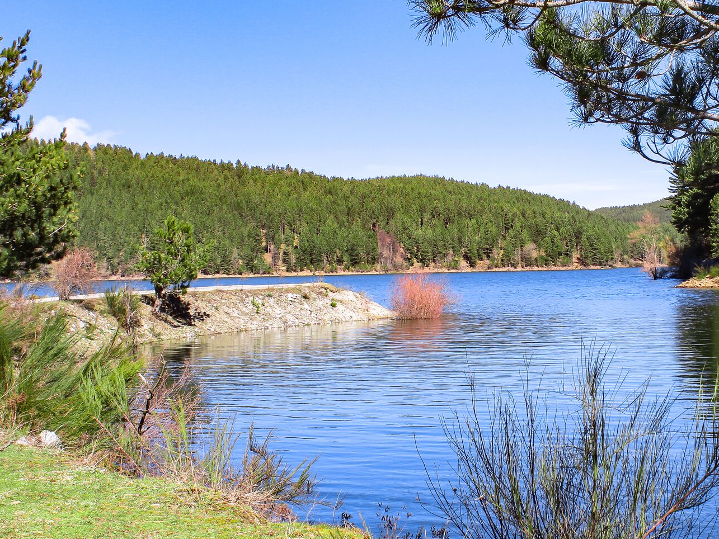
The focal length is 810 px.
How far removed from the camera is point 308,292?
36.6 m

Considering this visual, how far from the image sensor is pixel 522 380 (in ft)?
53.3

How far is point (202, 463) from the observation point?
655 centimetres

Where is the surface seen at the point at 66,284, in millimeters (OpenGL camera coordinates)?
(-10125, -514, -29696)

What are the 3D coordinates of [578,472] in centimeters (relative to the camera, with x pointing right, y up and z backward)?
(135, -125, -488)

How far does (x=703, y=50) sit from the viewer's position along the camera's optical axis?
5331 millimetres

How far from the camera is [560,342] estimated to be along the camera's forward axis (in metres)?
24.4

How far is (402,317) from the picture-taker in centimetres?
3547

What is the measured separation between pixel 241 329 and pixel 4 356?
904 inches

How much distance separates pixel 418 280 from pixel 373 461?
25789mm

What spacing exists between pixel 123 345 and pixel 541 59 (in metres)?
5.42

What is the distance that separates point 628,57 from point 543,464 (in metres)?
2.81

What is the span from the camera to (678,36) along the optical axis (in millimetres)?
5114

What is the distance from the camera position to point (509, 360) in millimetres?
20155

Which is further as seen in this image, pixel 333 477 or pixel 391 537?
pixel 333 477

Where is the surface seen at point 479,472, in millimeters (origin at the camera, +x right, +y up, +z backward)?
(809, -1361, -5388)

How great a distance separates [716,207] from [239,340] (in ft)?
144

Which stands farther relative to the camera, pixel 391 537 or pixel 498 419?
pixel 498 419

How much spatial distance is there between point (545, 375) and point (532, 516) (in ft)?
42.4

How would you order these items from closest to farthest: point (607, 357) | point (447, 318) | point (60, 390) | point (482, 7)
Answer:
point (482, 7) < point (60, 390) < point (607, 357) < point (447, 318)

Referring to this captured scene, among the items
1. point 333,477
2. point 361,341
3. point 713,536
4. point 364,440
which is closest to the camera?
point 713,536

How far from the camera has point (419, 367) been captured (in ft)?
64.4

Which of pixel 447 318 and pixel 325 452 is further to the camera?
pixel 447 318
